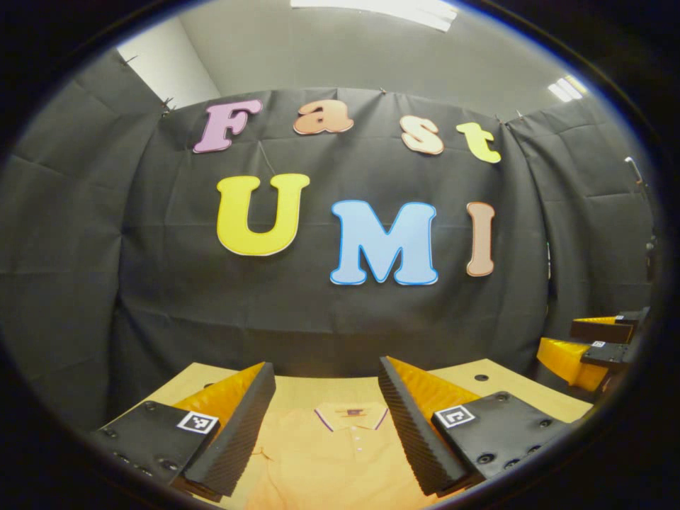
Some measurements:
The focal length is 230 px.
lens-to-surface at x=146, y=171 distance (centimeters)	70.8
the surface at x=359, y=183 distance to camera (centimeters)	80.2
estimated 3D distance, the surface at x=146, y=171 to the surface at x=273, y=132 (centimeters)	65.8
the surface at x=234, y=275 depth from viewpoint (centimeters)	73.0
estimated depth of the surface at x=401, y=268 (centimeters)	76.9
